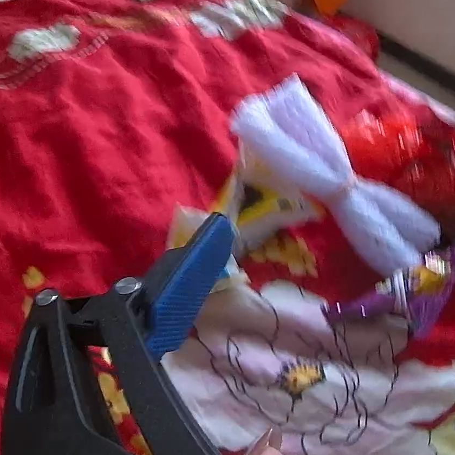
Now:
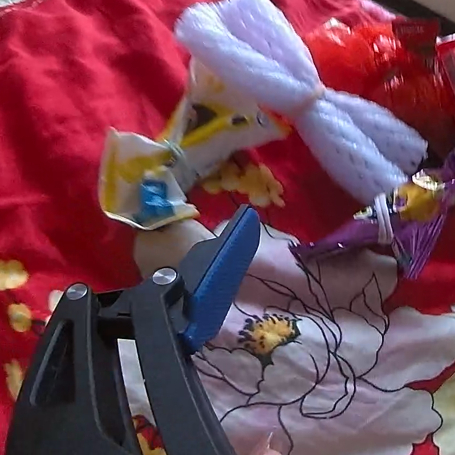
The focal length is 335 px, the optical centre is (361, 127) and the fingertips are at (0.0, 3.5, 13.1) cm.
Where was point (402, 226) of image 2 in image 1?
[414, 297]
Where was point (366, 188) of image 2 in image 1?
[387, 265]
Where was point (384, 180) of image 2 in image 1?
[402, 261]
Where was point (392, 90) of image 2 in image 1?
[414, 180]
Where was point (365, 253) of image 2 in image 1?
[383, 317]
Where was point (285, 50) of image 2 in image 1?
[324, 144]
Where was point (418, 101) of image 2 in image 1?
[435, 189]
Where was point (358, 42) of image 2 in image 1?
[386, 139]
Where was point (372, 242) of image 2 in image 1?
[389, 310]
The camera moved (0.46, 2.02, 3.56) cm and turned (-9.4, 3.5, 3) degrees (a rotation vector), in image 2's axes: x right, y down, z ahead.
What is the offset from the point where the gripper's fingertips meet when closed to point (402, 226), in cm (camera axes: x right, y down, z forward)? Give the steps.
Same point in image 1: (414, 297)
Lens distortion: too large to triangulate
Depth by eye ≈ 14.4 cm
Right of the camera = (x − centre x) × depth / focal length = (402 − 361) × 14.4 / 335 = 1.8 cm
Down from the camera = (y − centre y) × depth / focal length = (226 − 127) × 14.4 / 335 = 4.3 cm
From the fingertips = (right, down, depth) − fingertips = (1.8, 4.3, 14.4) − (0.0, 3.5, 13.1) = (1.8, 0.8, 1.3) cm
Is that point where the fingertips would close? maybe
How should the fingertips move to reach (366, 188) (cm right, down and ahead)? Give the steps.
Same point in image 1: (387, 265)
Lens distortion: too large to triangulate
Depth by eye ≈ 16.7 cm
Right of the camera = (x − centre x) × depth / focal length = (366 − 361) × 16.7 / 335 = 0.2 cm
Down from the camera = (y − centre y) × depth / focal length = (188 − 127) × 16.7 / 335 = 3.0 cm
From the fingertips = (right, down, depth) − fingertips = (0.2, 3.0, 16.7) − (0.0, 3.5, 13.1) = (0.2, -0.5, 3.6) cm
Is that point where the fingertips would close? no
